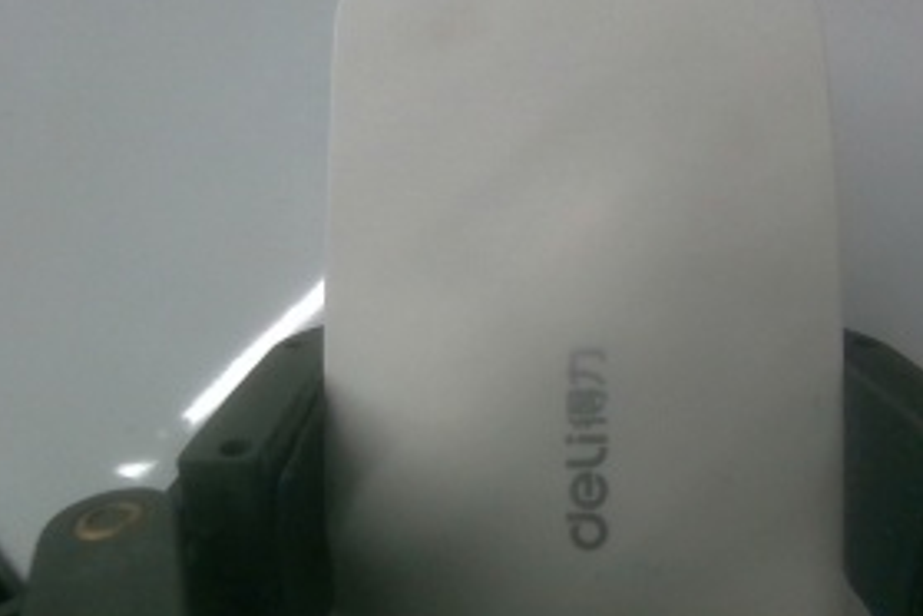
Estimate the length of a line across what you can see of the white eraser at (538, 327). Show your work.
True span ≈ 5.9 cm
Endpoints: (329, 330), (838, 325)
Span in the image = √((838 - 329)² + (330 - 325)²) = 509 px
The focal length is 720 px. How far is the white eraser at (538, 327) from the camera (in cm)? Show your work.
Distance = focal length · true span / span in the image = 720 · 5.9 / 509 = 8.3 cm
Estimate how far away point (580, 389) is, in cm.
8.1
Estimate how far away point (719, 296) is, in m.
0.082
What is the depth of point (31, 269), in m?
0.114
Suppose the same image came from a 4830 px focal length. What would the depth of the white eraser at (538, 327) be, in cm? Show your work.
Distance = focal length · true span / span in the image = 4830 · 5.9 / 509 = 56.0 cm
